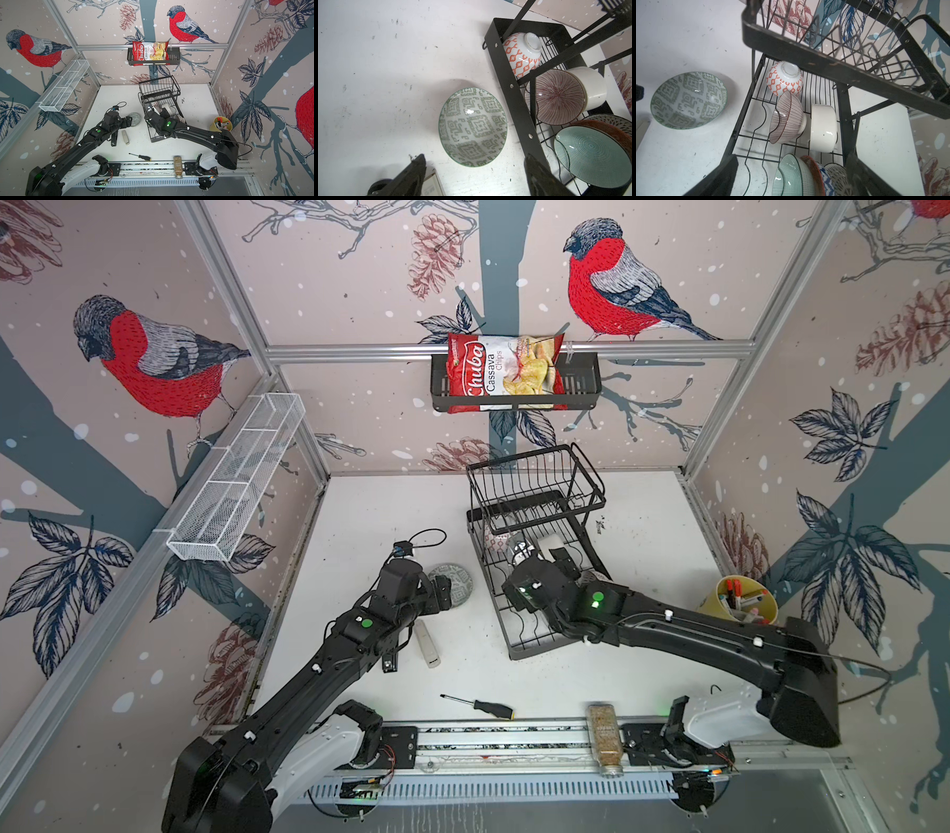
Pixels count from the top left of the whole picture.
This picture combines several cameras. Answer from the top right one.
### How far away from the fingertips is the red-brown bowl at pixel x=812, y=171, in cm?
13.0 cm

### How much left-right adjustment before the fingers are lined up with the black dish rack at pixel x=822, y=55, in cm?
right: 2.5 cm

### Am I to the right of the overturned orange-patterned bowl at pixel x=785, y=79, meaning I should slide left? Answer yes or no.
yes

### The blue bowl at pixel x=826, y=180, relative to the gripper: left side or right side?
right

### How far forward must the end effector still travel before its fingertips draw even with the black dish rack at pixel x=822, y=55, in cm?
2.8 cm

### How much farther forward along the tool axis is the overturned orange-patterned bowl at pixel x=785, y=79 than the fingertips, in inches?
8.4 in

